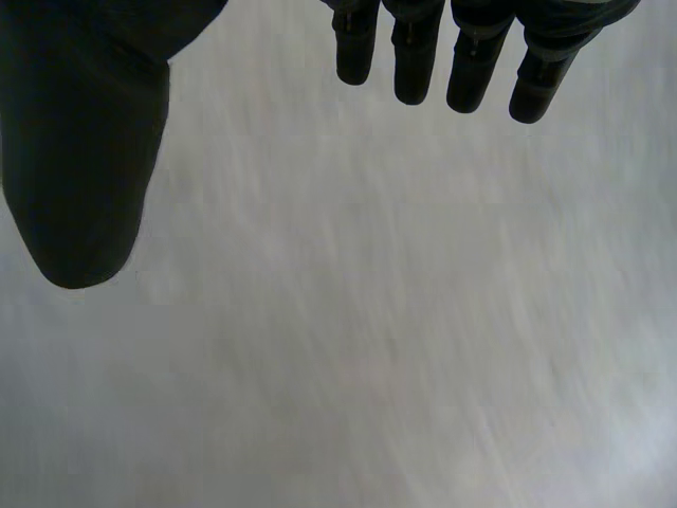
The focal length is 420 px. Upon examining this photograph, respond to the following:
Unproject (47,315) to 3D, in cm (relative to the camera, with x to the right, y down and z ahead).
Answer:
(-39.5, 9.0, 56.7)

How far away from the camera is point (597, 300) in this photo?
89.4 cm

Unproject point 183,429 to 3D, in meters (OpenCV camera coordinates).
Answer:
(-0.253, 0.299, 0.694)

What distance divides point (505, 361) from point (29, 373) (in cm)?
83.8

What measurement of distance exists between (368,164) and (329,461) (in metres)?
0.583

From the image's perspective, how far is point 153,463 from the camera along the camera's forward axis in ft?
2.286

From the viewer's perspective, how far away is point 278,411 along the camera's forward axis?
0.744 m

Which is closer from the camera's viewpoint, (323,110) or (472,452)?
(323,110)

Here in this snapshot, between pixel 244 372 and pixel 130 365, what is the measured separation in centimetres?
17.5

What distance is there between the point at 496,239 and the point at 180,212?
1.778 ft

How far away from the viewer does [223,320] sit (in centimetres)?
65.3

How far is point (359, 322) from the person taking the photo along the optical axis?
28.85 inches

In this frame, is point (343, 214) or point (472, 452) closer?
point (343, 214)

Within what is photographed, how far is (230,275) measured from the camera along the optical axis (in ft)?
2.076

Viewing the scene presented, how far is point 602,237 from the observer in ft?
2.731

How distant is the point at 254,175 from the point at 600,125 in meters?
0.614

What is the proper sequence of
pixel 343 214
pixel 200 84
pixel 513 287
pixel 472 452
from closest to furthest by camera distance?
1. pixel 200 84
2. pixel 343 214
3. pixel 513 287
4. pixel 472 452

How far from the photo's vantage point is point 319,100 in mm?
588

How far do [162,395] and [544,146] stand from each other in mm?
762

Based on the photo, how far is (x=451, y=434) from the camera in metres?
0.894

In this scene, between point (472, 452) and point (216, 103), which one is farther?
point (472, 452)

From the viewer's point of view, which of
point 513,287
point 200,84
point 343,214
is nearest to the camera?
point 200,84

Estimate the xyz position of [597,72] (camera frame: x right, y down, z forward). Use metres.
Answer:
(0.437, -0.297, 0.688)
